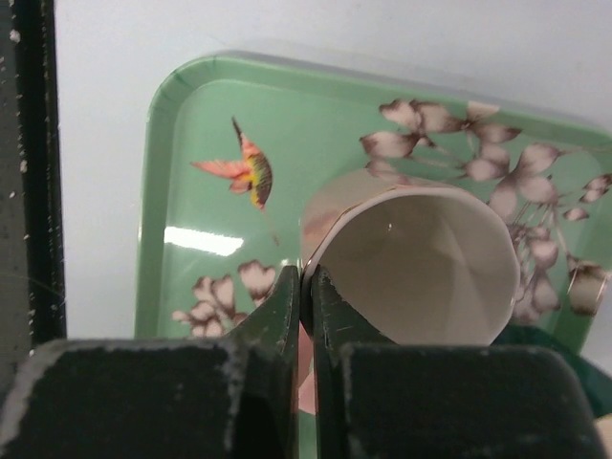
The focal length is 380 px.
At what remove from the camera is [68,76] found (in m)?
0.226

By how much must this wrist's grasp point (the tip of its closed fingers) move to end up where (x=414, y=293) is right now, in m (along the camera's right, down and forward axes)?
(0.055, 0.015, 0.043)

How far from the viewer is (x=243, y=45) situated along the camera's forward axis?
0.224 meters

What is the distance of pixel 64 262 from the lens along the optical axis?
25.6 cm

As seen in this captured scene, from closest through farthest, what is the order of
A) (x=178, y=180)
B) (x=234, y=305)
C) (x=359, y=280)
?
(x=359, y=280), (x=178, y=180), (x=234, y=305)

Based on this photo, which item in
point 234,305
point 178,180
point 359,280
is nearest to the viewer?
point 359,280

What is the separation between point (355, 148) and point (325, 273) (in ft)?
0.419

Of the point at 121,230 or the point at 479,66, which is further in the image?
the point at 121,230

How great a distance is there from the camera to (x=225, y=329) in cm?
26.4

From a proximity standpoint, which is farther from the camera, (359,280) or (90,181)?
(90,181)

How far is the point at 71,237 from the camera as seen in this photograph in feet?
0.821

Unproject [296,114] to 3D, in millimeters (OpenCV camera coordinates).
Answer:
(-8, -72, 230)

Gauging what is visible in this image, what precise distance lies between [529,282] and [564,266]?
27 mm

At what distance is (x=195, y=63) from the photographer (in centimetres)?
20.8

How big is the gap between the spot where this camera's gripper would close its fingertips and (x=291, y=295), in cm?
4.2

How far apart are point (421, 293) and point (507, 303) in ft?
0.155

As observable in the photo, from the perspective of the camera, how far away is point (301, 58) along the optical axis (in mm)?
226

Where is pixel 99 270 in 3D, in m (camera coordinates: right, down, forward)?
(-0.145, 0.027, 0.256)

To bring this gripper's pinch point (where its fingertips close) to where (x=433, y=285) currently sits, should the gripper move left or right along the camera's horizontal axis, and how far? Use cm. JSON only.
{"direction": "right", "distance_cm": 6.3}

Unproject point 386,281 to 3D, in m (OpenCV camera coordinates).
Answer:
(0.043, 0.028, 0.209)

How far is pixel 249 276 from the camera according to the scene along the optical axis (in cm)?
25.5

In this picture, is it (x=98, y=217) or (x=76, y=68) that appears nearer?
(x=76, y=68)

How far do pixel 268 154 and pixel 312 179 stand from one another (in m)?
0.032

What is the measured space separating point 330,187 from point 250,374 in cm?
20.5

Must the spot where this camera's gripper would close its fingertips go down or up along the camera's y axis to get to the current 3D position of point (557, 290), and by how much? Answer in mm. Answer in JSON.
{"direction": "down", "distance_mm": 25}

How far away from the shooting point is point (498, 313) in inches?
5.92

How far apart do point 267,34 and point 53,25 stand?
5.06 inches
